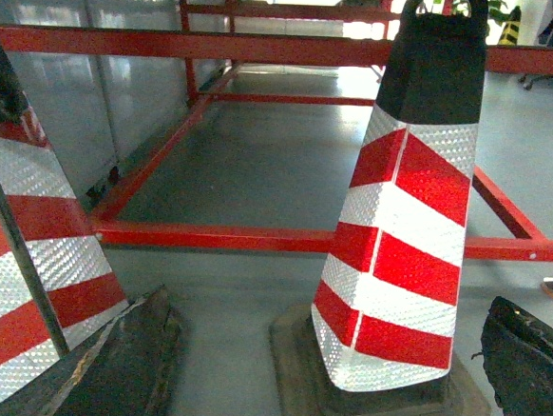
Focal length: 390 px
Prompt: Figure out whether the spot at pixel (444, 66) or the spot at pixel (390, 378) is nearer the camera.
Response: spot at pixel (444, 66)

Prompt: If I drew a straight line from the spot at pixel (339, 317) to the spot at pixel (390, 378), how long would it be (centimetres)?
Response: 12.5

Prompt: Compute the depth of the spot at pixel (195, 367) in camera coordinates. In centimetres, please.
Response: 73.9

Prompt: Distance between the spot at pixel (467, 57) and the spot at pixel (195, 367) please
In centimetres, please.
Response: 68.2

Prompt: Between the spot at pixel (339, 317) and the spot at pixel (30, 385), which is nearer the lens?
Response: spot at pixel (30, 385)

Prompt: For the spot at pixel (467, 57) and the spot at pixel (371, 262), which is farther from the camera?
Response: spot at pixel (371, 262)

